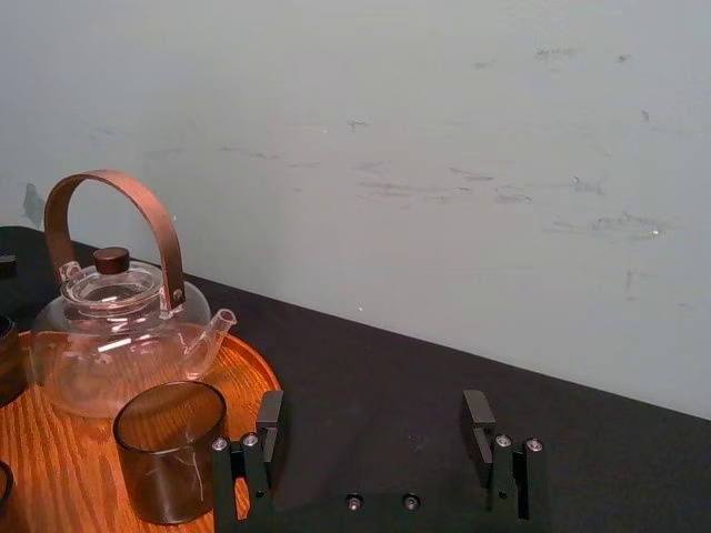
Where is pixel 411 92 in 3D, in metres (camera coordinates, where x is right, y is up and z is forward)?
(0.050, 0.170, 0.410)

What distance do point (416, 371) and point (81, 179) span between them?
329 mm

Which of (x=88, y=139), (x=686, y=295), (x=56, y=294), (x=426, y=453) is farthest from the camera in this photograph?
(x=88, y=139)

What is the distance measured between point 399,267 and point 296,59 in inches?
9.57

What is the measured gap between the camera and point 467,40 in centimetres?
37.5

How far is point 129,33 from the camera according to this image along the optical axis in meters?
0.543

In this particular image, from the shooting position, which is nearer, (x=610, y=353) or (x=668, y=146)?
(x=668, y=146)

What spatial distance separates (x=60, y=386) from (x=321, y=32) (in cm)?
38.9

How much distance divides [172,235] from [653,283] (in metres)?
0.396

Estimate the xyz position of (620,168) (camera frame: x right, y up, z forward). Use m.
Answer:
(0.214, 0.086, 0.355)

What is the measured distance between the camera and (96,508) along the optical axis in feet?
0.897

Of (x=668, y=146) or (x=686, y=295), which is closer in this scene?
(x=668, y=146)

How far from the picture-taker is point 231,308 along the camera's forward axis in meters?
0.542

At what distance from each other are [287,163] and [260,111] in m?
0.065

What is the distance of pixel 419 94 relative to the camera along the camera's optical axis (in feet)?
1.338

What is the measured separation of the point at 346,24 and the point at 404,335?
0.323 m

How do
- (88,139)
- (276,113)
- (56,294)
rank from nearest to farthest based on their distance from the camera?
(276,113) → (56,294) → (88,139)

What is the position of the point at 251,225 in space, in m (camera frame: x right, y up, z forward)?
(-0.135, 0.060, 0.555)

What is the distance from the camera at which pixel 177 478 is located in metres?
0.248

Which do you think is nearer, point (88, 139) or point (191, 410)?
point (191, 410)

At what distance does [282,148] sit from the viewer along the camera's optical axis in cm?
49.5

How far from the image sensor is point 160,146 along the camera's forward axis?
1.906ft

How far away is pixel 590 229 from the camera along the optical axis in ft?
1.247
